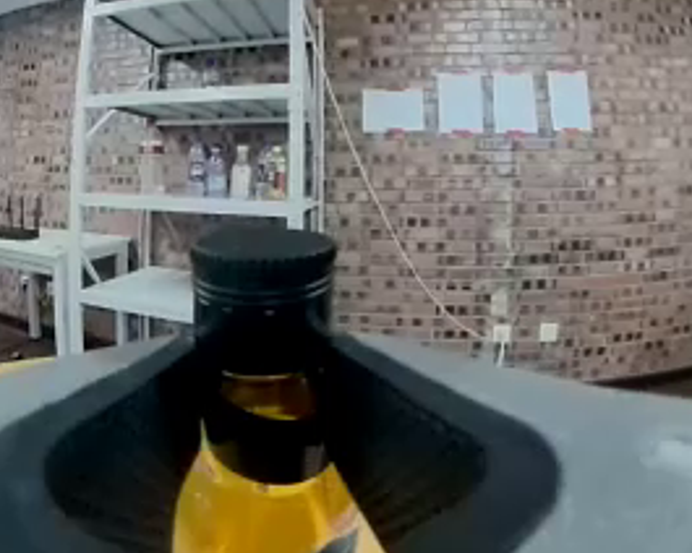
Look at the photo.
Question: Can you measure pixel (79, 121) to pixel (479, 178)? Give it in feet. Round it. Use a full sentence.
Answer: The Euclidean distance from pixel (79, 121) to pixel (479, 178) measures 6 ft.

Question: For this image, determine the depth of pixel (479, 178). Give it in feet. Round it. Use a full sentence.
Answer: The distance between the camera and pixel (479, 178) comes out to 6 ft.

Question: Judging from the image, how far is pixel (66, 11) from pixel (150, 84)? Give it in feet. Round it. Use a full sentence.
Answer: The direct distance between pixel (66, 11) and pixel (150, 84) works out to 3 ft.

